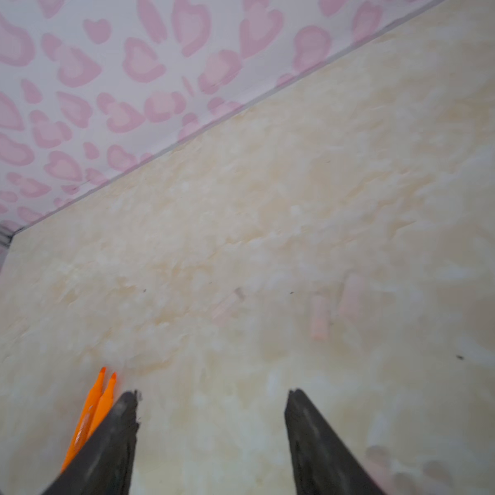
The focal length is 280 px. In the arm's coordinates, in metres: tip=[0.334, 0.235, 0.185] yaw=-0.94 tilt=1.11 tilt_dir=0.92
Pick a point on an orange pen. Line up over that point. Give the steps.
Orange pen: pixel (94, 394)
Going straight down, the gripper lands at: (315, 424)
Gap right in the image: about -0.249 m
Gap up in the image: about 0.034 m
Image right, in the arm's axes = (cos(yaw), sin(yaw)) = (cos(-0.94), sin(-0.94)) = (0.590, -0.808)
Image up, in the arm's axes = (-sin(yaw), cos(yaw)) = (0.808, 0.590)
Move = gap right * image right + gap up * image up = -0.249 * (0.590, -0.808) + 0.034 * (0.808, 0.590) = (-0.119, 0.221) m
New position = tip + move = (0.334, 0.235) + (-0.119, 0.221) = (0.215, 0.456) m
Length of the move = sqrt((-0.119)^2 + 0.221^2) = 0.251 m
Lined up before the move (within 0.02 m)? 0.251 >= 0.02, so no
